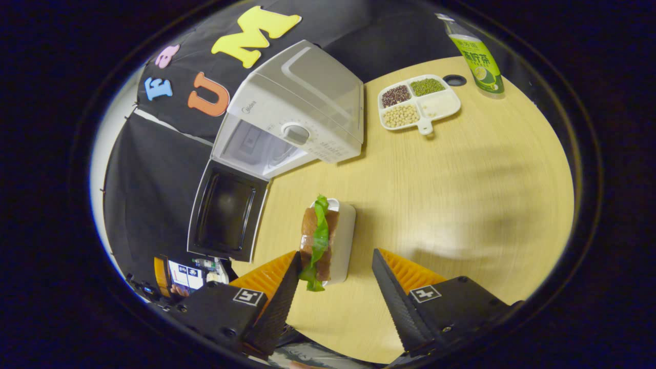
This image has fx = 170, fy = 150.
Is pixel (x=208, y=170) nearer the camera than pixel (x=274, y=281), or is it the reverse?
Answer:
pixel (x=274, y=281)
Estimate the extra distance from the camera to pixel (x=305, y=192) compared with pixel (x=381, y=189). Answer in inches.
Answer:
about 5.8in
how far away is pixel (x=353, y=174) from pixel (x=305, y=192)
Answer in inches.
Answer:
about 5.7in
